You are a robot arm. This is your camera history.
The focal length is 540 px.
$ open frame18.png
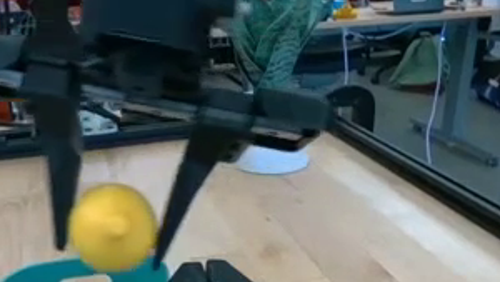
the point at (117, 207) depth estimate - 9.5 inches
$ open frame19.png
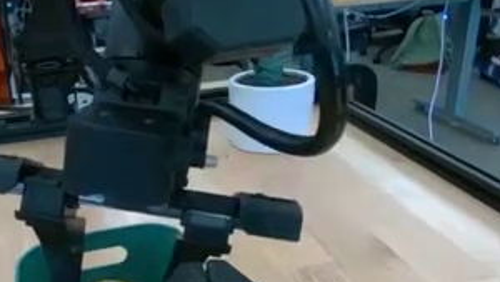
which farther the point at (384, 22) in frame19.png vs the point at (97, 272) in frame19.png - the point at (384, 22) in frame19.png
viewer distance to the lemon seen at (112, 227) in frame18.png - 9.3 inches
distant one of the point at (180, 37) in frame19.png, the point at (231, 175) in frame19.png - the point at (231, 175) in frame19.png
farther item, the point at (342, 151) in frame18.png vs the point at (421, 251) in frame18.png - the point at (342, 151) in frame18.png
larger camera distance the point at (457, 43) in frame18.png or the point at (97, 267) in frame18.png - the point at (457, 43) in frame18.png
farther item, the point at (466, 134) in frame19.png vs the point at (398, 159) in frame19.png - the point at (466, 134) in frame19.png
